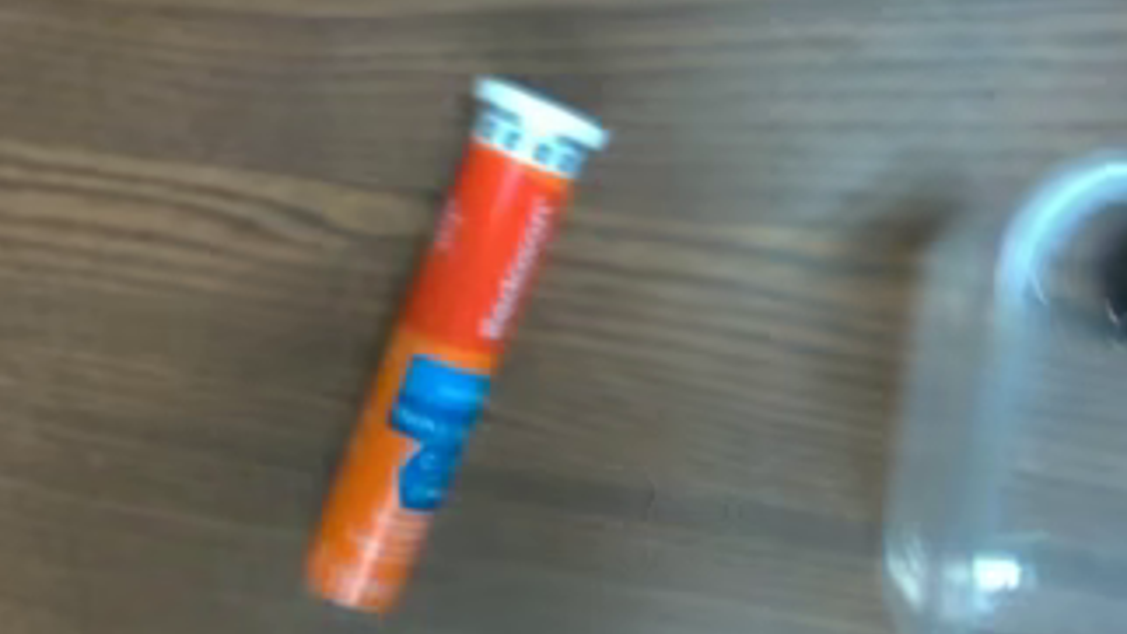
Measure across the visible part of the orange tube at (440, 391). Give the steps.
Actual size: about 13.5 cm
Endpoints: (364, 606), (545, 101)
Size in the image = sqrt((545 - 364)^2 + (606 - 101)^2) = 536 px
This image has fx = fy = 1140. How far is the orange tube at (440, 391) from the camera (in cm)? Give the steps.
Distance = focal length * actual size / size in the image = 1140 * 13.5 / 536 = 28.7 cm
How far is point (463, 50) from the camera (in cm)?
28.9
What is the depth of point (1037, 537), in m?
0.301
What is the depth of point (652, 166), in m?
0.291
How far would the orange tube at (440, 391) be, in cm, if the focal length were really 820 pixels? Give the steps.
Distance = focal length * actual size / size in the image = 820 * 13.5 / 536 = 20.7 cm
